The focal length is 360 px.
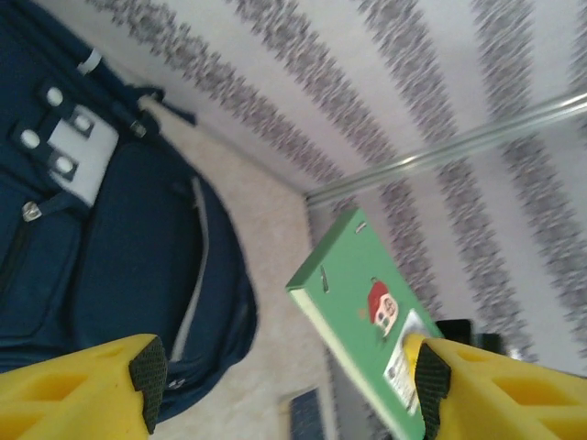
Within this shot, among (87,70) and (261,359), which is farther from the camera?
(261,359)

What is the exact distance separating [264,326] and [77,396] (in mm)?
563

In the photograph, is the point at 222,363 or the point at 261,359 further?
the point at 261,359

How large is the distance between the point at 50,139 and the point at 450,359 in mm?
362

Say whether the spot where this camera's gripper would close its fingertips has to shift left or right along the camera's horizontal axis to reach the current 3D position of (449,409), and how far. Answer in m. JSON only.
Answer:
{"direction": "right", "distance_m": 0.034}

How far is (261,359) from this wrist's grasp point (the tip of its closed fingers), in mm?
517

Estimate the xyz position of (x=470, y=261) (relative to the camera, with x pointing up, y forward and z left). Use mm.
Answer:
(-79, 735, -374)

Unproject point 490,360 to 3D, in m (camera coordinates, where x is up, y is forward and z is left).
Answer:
(-0.029, 0.076, -0.043)

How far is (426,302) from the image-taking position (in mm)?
758

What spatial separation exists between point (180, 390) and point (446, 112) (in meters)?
0.673

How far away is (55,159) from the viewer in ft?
1.043

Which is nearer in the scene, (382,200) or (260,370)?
(260,370)

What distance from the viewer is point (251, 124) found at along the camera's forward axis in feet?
2.222

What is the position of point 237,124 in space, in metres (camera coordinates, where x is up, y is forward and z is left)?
(0.184, 0.672, 0.094)

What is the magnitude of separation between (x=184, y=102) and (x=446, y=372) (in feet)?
1.998

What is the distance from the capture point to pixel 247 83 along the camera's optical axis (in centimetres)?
58.3

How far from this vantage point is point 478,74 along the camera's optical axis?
626mm

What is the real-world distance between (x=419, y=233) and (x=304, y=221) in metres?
0.263

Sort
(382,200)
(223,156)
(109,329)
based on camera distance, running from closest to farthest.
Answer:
1. (109,329)
2. (223,156)
3. (382,200)

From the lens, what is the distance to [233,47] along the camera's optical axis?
51.6cm

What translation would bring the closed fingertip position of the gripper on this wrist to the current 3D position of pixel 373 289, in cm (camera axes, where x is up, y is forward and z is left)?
(-1.2, 15.9, -6.0)

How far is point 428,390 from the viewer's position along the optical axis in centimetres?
8.7

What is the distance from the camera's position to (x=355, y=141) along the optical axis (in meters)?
0.771

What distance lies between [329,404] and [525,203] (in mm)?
557

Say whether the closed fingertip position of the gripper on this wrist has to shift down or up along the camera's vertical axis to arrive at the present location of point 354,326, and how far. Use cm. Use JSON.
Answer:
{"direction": "down", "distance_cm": 3.2}

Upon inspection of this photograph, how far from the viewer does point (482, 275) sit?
715 millimetres

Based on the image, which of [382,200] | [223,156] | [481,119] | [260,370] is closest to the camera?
[260,370]
